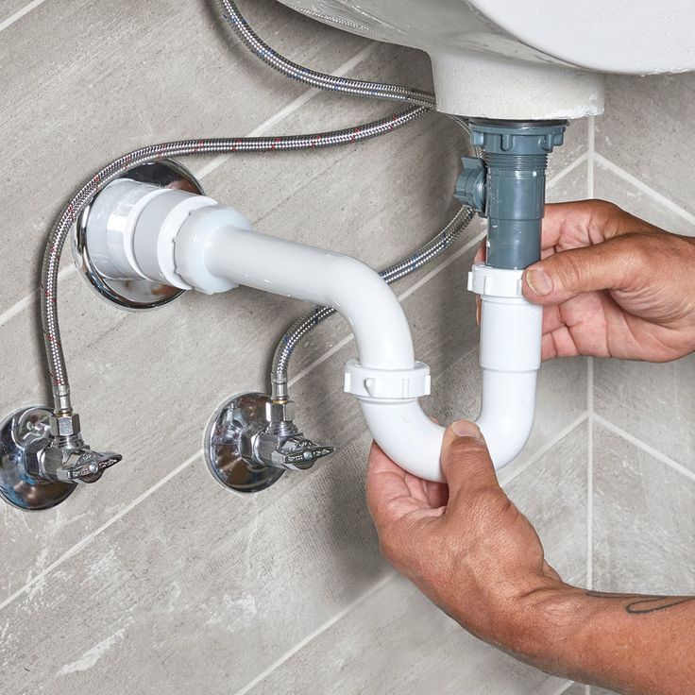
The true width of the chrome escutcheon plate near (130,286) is 10.6cm.
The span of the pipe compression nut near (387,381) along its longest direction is 5.3cm.
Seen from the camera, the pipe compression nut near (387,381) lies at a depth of 97.3cm.
